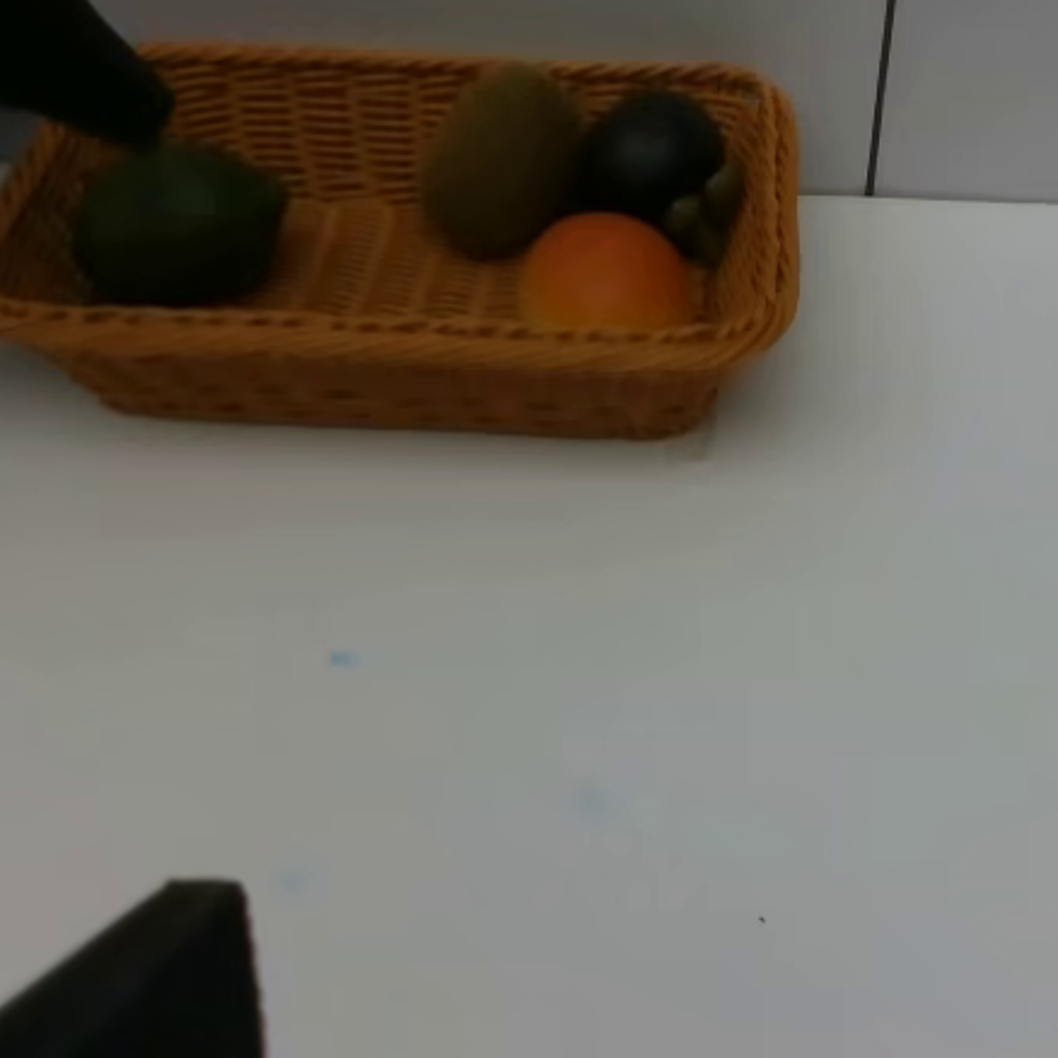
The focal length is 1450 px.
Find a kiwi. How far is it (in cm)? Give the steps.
Location: (501, 165)
Edges: (459, 248), (547, 73)
Span in pixels = sqrt((547 - 459)^2 + (248 - 73)^2) = 196 px
Real span: about 8.8 cm
Distance from the camera = focal length * real span / span in pixels = 1450 * 8.8 / 196 = 65.1 cm
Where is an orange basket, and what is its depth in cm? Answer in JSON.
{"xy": [375, 327], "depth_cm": 54.9}
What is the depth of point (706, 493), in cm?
58.7
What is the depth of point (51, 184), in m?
0.634
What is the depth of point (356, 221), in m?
0.713
